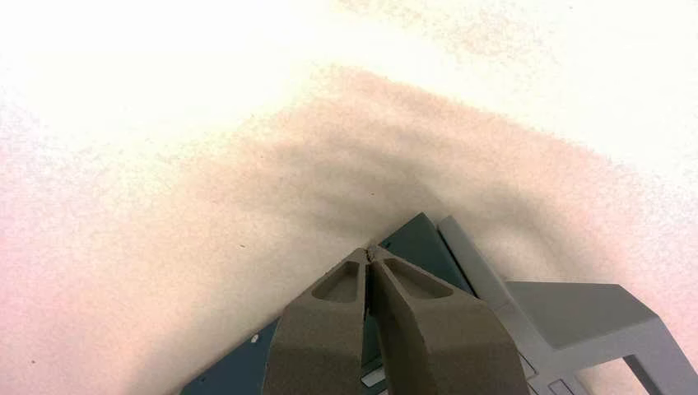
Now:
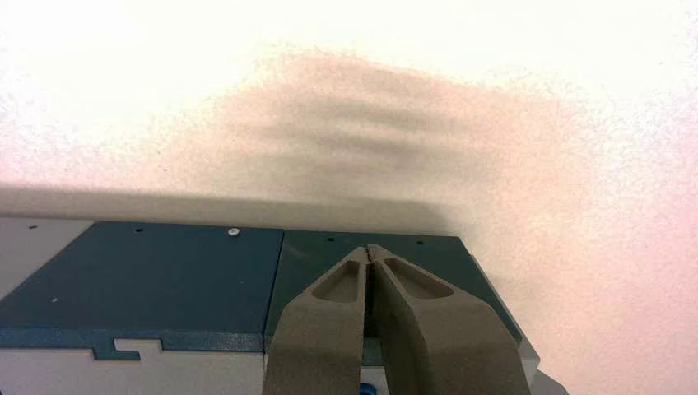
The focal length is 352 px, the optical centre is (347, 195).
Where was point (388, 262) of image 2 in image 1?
on the gripper
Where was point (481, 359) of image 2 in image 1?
on the gripper
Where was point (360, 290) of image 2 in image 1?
on the gripper
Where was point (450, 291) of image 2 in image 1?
on the gripper
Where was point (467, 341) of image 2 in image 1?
on the gripper
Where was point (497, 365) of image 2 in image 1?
on the gripper
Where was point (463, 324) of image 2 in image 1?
on the gripper
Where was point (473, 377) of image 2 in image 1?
on the gripper
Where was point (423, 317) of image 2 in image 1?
on the gripper
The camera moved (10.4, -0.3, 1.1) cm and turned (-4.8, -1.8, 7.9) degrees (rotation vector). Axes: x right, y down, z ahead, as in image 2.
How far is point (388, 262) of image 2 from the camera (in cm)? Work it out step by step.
In image 1: it moves with the camera, so can't triangulate
Depth by eye ≈ 11.6 cm
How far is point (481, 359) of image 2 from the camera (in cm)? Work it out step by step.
In image 1: it moves with the camera, so can't triangulate
Depth by eye ≈ 7.0 cm
